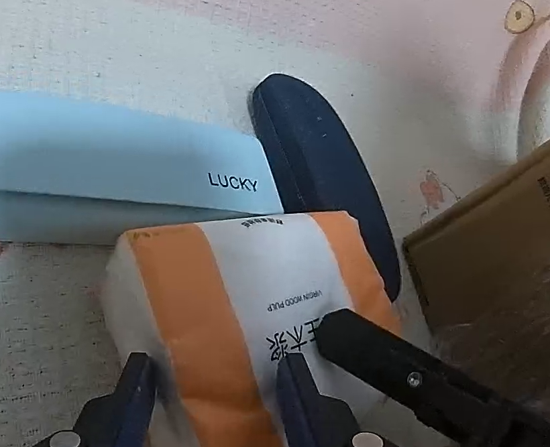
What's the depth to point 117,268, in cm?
Roughly 12.1 cm
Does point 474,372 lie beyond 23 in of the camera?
No
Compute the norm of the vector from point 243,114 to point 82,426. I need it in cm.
Roughly 22.7 cm
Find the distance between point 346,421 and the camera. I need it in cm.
Roughly 8.6 cm
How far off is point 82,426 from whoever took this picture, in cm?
Roughly 7.5 cm
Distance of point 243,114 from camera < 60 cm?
Yes
